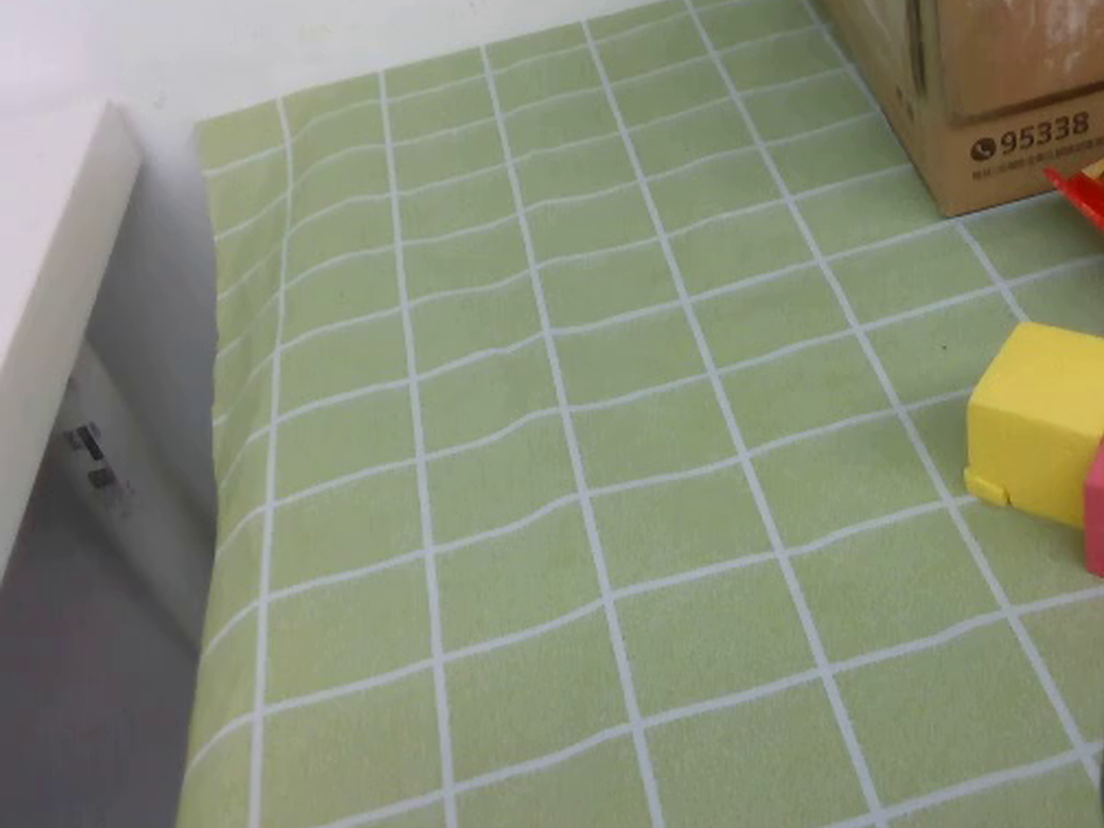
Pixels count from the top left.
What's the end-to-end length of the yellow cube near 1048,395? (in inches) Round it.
2 inches
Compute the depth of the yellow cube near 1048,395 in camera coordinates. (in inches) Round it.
13 inches
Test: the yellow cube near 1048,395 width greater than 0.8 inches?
yes
